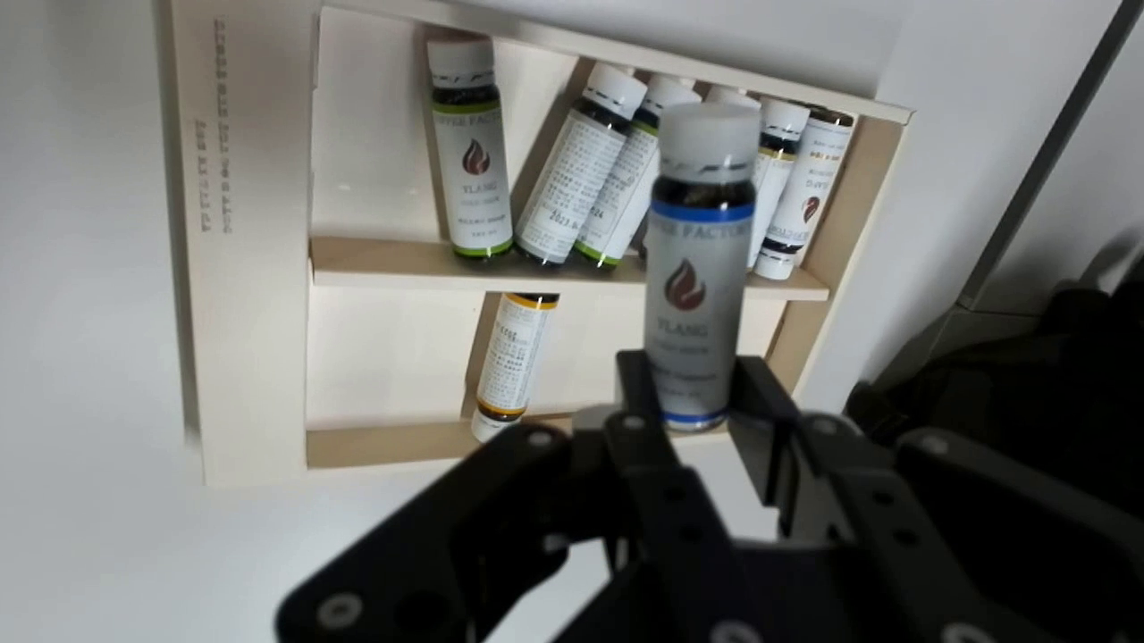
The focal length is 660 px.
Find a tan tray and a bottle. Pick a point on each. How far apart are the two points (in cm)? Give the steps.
Tan tray: pixel (251, 268), depth ≈ 21.7 cm
Bottle: pixel (695, 259), depth ≈ 14.5 cm
Gap across the image ≈ 13.4 cm
Depth gap = 21.7 − 14.5 = 7.2 cm
Distance = √(gap across the image² + depth gap²) = √(13.4² + 7.2²) = 15.2 cm
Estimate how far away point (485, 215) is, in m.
0.243
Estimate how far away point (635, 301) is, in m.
0.315
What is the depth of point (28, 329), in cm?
22.6
